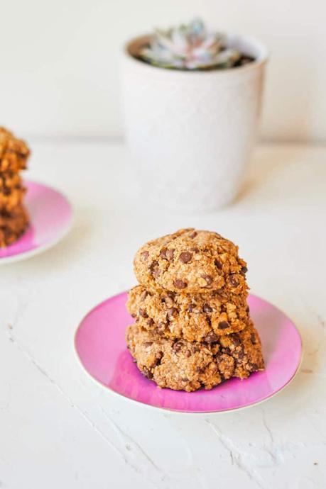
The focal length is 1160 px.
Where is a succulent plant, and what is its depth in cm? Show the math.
Position in the image: (189, 48)
Endpoints: (143, 47), (240, 53)
Apparent size = √((240 - 143)² + (53 - 47)²) = 97 px
Actual size ≈ 8.1 cm
Depth = focal length × actual size / apparent size = 1160 × 8.1 / 97 = 96.9 cm
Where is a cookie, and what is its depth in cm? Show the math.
Position in the image: (194, 358)
Endpoints: (131, 354), (262, 358)
Apparent size = √((262 - 131)² + (358 - 354)²) = 131 px
Actual size ≈ 8.3 cm
Depth = focal length × actual size / apparent size = 1160 × 8.3 / 131 = 73.5 cm
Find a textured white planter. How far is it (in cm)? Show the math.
Position in the image: (192, 127)
Endpoints: (175, 209), (230, 36)
Apparent size = √((230 - 175)² + (209 - 36)²) = 182 px
Actual size ≈ 15.1 cm
Depth = focal length × actual size / apparent size = 1160 × 15.1 / 182 = 96.2 cm
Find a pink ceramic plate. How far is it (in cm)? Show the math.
Position in the image: (222, 397)
Endpoints: (77, 352), (297, 367)
Apparent size = √((297 - 77)² + (367 - 352)²) = 221 px
Actual size ≈ 14.2 cm
Depth = focal length × actual size / apparent size = 1160 × 14.2 / 221 = 74.5 cm
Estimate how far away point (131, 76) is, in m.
0.964
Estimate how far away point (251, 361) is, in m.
0.737
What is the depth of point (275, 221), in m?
0.982
